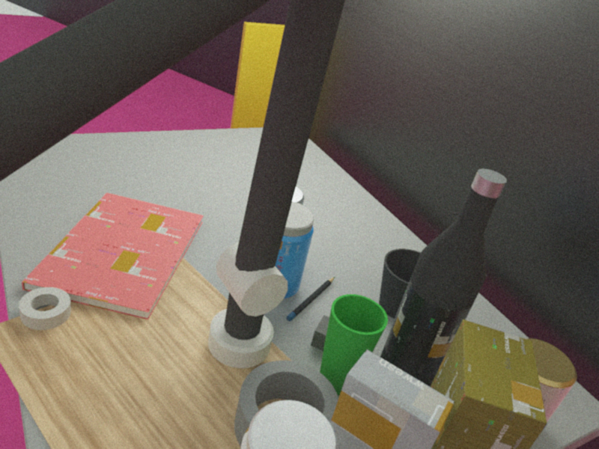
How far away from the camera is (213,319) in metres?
0.66

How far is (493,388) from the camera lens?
1.489ft

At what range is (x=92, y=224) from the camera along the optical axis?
81.1cm

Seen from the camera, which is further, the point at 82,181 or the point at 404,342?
the point at 82,181

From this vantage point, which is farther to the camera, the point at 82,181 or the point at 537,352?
the point at 82,181

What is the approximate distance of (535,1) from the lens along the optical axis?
785 mm

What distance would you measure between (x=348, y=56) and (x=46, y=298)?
82.9 centimetres

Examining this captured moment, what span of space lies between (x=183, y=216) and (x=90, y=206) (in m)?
0.15

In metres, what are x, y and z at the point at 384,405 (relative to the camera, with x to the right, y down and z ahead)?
(0.072, 0.154, 0.449)

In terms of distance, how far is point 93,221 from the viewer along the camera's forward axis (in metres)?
0.82

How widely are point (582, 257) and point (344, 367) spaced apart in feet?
1.35

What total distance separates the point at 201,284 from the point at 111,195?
253 mm

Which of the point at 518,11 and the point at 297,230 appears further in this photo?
the point at 518,11

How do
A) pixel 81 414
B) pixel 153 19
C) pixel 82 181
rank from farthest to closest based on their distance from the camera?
pixel 82 181
pixel 81 414
pixel 153 19

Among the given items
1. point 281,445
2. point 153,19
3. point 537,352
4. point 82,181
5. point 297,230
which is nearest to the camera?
point 153,19

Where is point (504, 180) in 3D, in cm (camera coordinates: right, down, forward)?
(20.7, -4.4, 53.2)

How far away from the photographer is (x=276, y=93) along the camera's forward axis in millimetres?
490

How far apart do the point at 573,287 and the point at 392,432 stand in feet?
1.56

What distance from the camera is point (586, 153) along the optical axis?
2.449 feet

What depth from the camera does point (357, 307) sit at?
63.8 cm

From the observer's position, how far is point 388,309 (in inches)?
30.82

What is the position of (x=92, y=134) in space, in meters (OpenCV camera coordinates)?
(-0.430, -0.187, 1.092)

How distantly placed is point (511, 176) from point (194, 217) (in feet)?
1.73
